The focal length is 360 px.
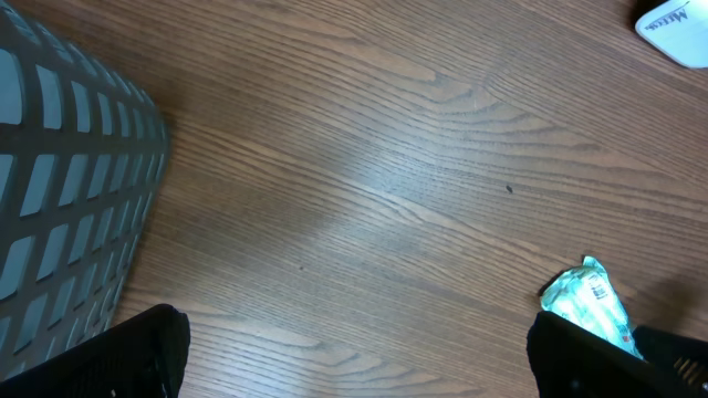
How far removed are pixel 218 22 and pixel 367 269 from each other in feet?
0.86

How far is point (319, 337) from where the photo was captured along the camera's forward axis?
14.13 inches

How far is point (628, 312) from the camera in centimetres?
38.9

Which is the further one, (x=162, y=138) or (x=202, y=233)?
(x=202, y=233)

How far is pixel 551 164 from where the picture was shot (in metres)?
0.36

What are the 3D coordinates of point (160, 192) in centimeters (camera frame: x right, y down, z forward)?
(-17.9, -0.7, 32.8)

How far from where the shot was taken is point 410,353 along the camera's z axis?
370 mm

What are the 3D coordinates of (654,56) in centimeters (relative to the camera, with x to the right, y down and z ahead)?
(29.9, -14.4, 35.6)

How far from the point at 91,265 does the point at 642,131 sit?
1.611 feet

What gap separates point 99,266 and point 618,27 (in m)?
0.49

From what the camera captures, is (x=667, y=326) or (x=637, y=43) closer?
(x=637, y=43)

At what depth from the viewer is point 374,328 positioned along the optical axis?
1.191 ft

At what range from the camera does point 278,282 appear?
0.35m

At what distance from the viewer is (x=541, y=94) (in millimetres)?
350

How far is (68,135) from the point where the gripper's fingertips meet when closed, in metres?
0.14

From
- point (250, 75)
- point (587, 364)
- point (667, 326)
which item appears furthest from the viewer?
point (667, 326)

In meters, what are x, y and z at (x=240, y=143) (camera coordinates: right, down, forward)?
(-0.106, -0.052, 0.328)

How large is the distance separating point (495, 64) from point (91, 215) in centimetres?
34.3

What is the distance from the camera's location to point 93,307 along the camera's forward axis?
24.9 cm

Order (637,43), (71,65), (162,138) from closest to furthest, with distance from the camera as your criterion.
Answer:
(71,65), (162,138), (637,43)

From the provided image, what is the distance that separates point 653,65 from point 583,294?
0.24m

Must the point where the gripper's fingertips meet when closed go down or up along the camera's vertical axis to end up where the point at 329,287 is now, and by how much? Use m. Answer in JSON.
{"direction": "down", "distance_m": 0.052}

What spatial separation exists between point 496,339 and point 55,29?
503 millimetres

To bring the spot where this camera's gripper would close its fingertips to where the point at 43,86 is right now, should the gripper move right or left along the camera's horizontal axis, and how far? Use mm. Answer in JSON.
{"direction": "left", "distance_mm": 117}

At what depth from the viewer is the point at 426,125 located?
342 mm

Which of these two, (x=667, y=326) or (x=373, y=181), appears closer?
(x=373, y=181)

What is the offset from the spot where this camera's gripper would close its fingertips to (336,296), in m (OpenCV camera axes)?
(-0.018, 0.061, 0.260)
